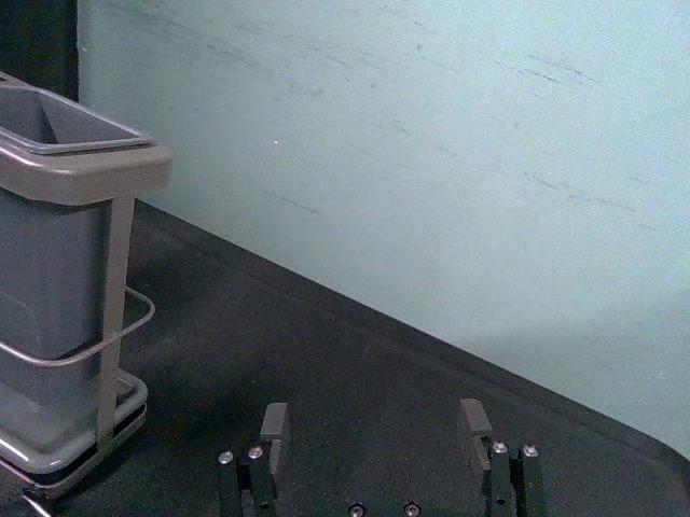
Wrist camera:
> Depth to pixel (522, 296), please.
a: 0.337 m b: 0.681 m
b
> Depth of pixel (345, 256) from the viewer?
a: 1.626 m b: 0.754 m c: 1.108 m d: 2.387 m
b
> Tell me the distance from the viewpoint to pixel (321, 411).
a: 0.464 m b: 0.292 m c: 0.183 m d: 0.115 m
b
